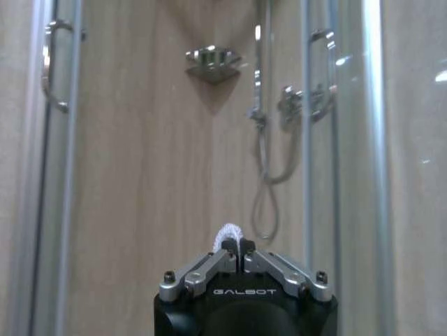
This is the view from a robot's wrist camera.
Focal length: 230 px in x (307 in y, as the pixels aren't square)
Prompt: Is it point (369, 109) or point (203, 218) that's closer to the camera?
Response: point (369, 109)

Prompt: Looking at this photo, what's the depth of point (234, 73) in metres? Round it.
Response: around 1.3 m

Prompt: How far into the scene is point (177, 154), counting from the camera in metres? Round it.
Response: around 1.2 m

